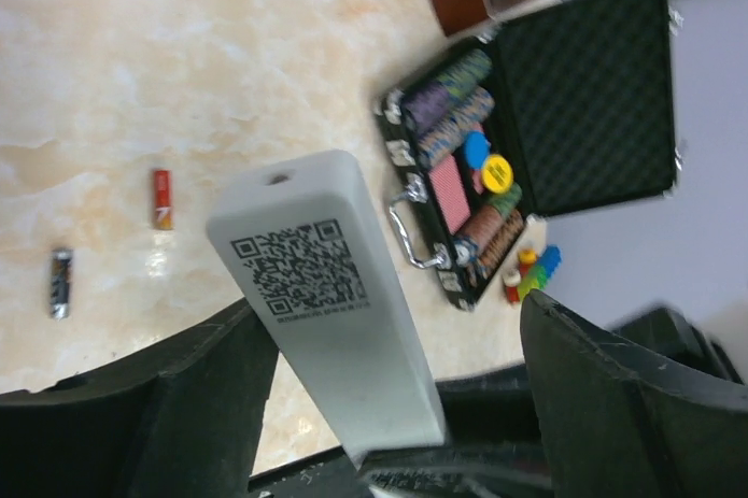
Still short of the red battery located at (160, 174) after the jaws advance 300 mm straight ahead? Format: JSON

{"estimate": false}

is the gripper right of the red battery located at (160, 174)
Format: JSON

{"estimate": true}

